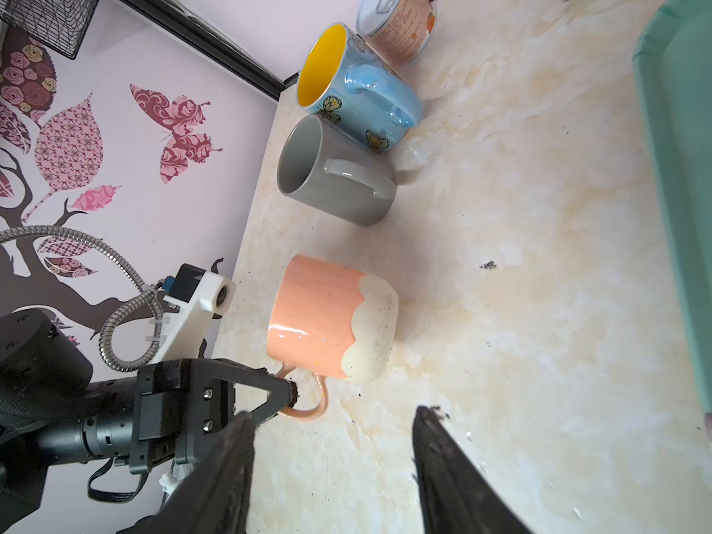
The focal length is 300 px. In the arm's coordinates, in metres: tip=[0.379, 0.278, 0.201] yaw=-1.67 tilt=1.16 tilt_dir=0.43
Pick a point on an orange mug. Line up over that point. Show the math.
Orange mug: at (332, 323)
Going straight down, the gripper lands at: (534, 413)
Offset right in the image ≈ -0.073 m
Offset up in the image ≈ 0.053 m
Image right, in the arm's axes = (cos(yaw), sin(yaw)) = (cos(-1.67), sin(-1.67)) = (-0.099, -0.995)
Image up, in the arm's axes = (-sin(yaw), cos(yaw)) = (0.995, -0.099)
Move = offset right · image right + offset up · image up = -0.073 · (-0.099, -0.995) + 0.053 · (0.995, -0.099) = (0.060, 0.067) m
New position = tip + move = (0.379, 0.278) + (0.060, 0.067) = (0.439, 0.345) m
Distance to move = √(0.060² + 0.067²) = 0.090 m
Lined up before the move (within 0.02 m)? 0.090 ≥ 0.02, so no
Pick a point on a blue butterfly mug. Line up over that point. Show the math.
Blue butterfly mug: at (350, 87)
Going straight down, the gripper lands at: (534, 413)
Offset right in the image ≈ -0.050 m
Offset up in the image ≈ 0.260 m
Image right, in the arm's axes = (cos(yaw), sin(yaw)) = (cos(-1.67), sin(-1.67)) = (-0.099, -0.995)
Image up, in the arm's axes = (-sin(yaw), cos(yaw)) = (0.995, -0.099)
Move = offset right · image right + offset up · image up = -0.050 · (-0.099, -0.995) + 0.260 · (0.995, -0.099) = (0.264, 0.024) m
New position = tip + move = (0.379, 0.278) + (0.264, 0.024) = (0.643, 0.302) m
Distance to move = √(0.264² + 0.024²) = 0.265 m
Lined up before the move (within 0.02 m)? 0.265 ≥ 0.02, so no
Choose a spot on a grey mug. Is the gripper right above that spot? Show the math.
Grey mug: at (332, 175)
Going straight down, the gripper lands at: (534, 413)
Offset right in the image ≈ -0.087 m
Offset up in the image ≈ 0.191 m
Image right, in the arm's axes = (cos(yaw), sin(yaw)) = (cos(-1.67), sin(-1.67)) = (-0.099, -0.995)
Image up, in the arm's axes = (-sin(yaw), cos(yaw)) = (0.995, -0.099)
Move = offset right · image right + offset up · image up = -0.087 · (-0.099, -0.995) + 0.191 · (0.995, -0.099) = (0.199, 0.068) m
New position = tip + move = (0.379, 0.278) + (0.199, 0.068) = (0.578, 0.346) m
Distance to move = √(0.199² + 0.068²) = 0.210 m
Lined up (within 0.02 m)? 0.210 ≥ 0.02, so no
